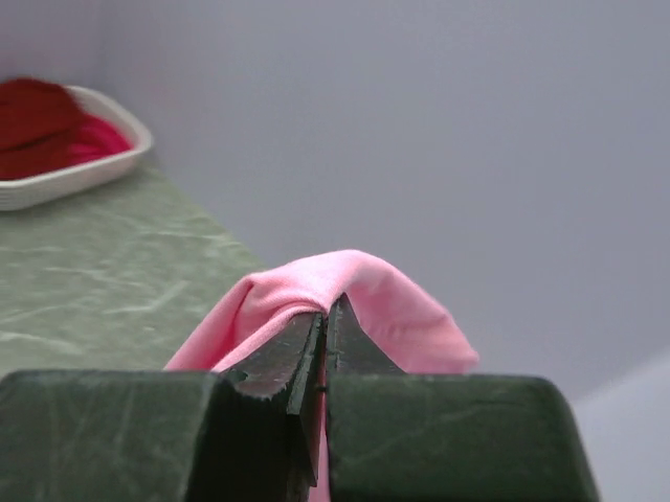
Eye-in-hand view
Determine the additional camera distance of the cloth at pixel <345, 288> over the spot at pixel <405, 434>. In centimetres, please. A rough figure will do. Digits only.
11
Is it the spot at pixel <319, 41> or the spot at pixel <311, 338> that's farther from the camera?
spot at pixel <319, 41>
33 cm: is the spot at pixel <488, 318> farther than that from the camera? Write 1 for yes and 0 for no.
1
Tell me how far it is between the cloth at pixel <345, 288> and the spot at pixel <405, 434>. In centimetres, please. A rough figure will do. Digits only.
11
